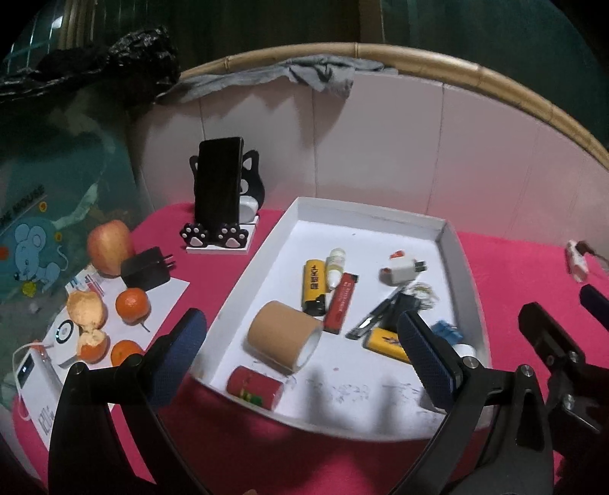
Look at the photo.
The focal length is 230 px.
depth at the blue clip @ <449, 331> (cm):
19.9
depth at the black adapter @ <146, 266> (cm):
25.6
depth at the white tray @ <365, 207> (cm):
35.0
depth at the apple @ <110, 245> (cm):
25.8
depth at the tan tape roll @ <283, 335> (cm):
17.7
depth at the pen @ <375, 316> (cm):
23.0
